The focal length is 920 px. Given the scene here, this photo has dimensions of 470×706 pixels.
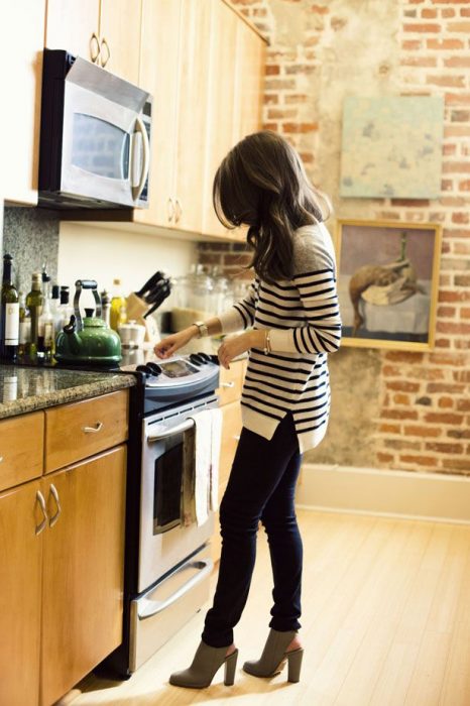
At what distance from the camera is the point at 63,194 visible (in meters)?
2.68

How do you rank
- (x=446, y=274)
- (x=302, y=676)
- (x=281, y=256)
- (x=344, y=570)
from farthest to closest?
(x=446, y=274)
(x=344, y=570)
(x=302, y=676)
(x=281, y=256)

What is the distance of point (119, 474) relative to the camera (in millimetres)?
2521

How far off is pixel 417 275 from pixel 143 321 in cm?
163

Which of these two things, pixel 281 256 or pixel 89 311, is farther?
pixel 89 311

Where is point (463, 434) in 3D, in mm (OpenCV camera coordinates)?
(1138, 404, 4586)

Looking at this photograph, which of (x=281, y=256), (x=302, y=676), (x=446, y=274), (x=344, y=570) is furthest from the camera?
(x=446, y=274)

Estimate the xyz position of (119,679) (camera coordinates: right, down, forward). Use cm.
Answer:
(-33, 94, 264)

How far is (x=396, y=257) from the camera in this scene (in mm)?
4602

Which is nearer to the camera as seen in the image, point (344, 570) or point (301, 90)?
point (344, 570)

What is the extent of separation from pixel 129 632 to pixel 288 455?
72 cm

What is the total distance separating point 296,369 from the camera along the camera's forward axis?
7.82 feet

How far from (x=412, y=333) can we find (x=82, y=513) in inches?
105

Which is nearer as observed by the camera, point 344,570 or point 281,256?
point 281,256

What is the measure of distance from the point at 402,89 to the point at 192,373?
7.40 ft

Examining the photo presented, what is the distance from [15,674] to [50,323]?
120 cm

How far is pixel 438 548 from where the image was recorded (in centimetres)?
416

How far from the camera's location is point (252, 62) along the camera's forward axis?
4469mm

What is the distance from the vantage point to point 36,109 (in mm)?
2525

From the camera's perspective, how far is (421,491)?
4625mm

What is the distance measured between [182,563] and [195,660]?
46 cm

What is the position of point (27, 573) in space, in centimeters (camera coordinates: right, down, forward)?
(-46, 49, 205)

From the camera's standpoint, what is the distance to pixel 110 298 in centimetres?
347
